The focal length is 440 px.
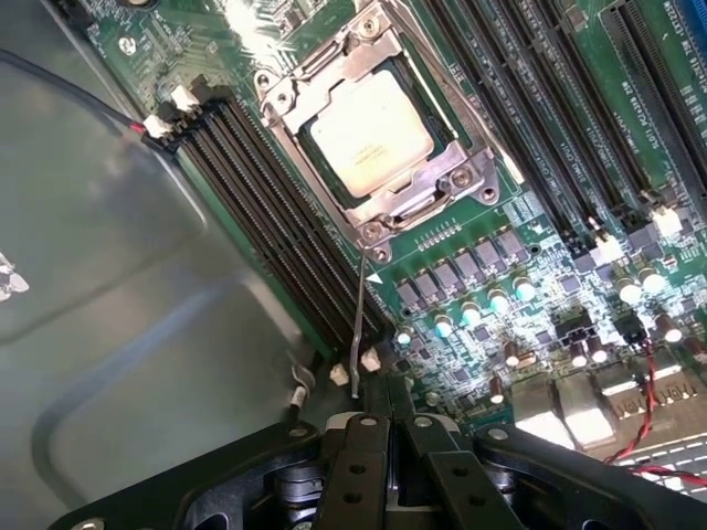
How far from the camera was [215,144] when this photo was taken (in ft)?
0.67

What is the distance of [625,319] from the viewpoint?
18.5cm

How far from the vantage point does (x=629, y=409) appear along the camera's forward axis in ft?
0.61

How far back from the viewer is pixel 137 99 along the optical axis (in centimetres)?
21.2

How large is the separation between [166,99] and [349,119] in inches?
3.72

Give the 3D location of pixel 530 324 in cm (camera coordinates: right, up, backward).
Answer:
(8.3, -2.5, -20.3)

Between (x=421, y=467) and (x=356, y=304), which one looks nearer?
(x=421, y=467)

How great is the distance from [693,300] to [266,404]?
0.19 m

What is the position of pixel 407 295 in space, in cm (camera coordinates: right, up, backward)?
(2.6, -1.2, -20.7)

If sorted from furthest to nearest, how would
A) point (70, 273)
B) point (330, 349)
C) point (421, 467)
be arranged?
point (330, 349), point (70, 273), point (421, 467)

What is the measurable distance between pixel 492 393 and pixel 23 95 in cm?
24.0

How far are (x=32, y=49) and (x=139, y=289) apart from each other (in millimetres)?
112

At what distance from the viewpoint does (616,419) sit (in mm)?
187

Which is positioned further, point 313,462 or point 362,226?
point 362,226

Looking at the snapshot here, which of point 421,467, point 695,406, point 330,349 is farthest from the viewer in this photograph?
point 330,349

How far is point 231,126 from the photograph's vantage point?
0.20m

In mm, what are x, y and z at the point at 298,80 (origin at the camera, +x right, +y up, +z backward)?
(-23, 80, -183)

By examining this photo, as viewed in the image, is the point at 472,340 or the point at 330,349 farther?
the point at 330,349

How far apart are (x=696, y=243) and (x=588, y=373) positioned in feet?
0.23

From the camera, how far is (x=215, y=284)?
20.6cm

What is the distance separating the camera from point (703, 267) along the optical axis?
0.17m

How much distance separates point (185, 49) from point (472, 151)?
0.14 m

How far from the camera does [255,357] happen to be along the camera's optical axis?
20.9 centimetres
